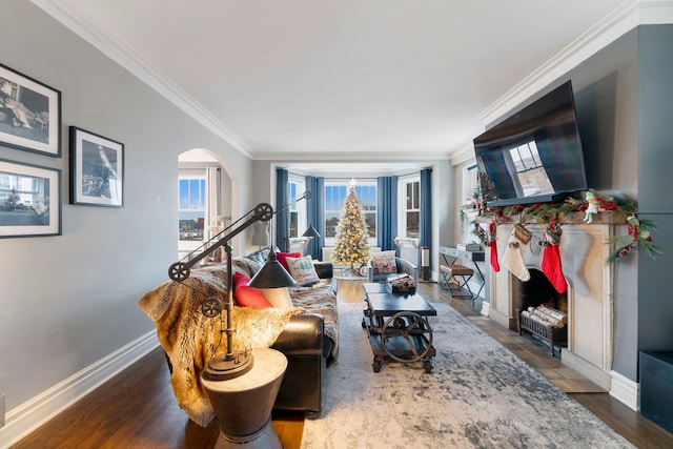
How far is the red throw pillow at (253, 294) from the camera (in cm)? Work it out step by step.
Edge pixels: (235, 271), (268, 307)
Actual size ≈ 34.2 cm
Size in the image = sqrt((268 - 235)^2 + (307 - 271)^2) = 49 px
Focal length ≈ 290 px
Distance from the camera = focal length * actual size / size in the image = 290 * 34.2 / 49 = 202.4 cm
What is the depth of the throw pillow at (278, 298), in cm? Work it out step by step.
Edge pixels: (260, 289), (293, 307)
Actual size ≈ 26.6 cm
Size in the image = sqrt((293 - 260)^2 + (307 - 289)^2) = 38 px
Distance from the camera = focal length * actual size / size in the image = 290 * 26.6 / 38 = 203.0 cm
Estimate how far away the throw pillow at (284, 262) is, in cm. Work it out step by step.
Edge pixels: (275, 255), (301, 255)
Actual size ≈ 35.5 cm
Size in the image = 301 - 275 = 26 px
Distance from the camera = focal length * actual size / size in the image = 290 * 35.5 / 26 = 396.0 cm
